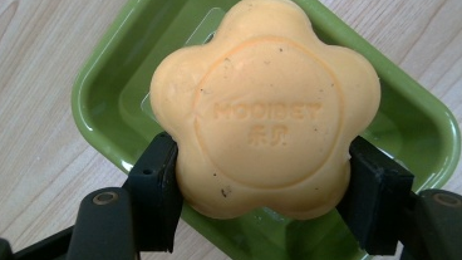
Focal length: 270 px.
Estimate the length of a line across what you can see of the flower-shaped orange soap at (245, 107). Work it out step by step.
True size: about 5.5 cm
Edge pixels: (176, 52), (346, 187)
Apparent size = sqrt((346 - 176)^2 + (187 - 52)^2) = 217 px
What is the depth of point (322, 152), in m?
0.061
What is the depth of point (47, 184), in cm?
14.5
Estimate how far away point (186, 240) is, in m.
0.142
